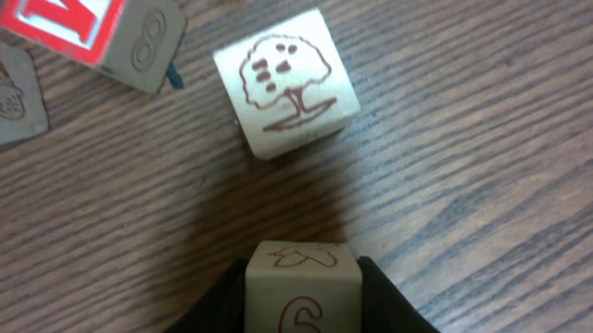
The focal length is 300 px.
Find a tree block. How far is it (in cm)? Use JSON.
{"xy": [23, 116], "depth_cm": 9.8}
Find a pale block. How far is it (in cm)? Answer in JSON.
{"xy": [281, 67], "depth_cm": 7.6}
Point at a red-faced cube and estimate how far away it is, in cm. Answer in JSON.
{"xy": [118, 35], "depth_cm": 7.8}
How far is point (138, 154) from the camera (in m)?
0.107
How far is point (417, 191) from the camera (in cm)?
10.5
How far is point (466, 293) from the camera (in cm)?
10.5
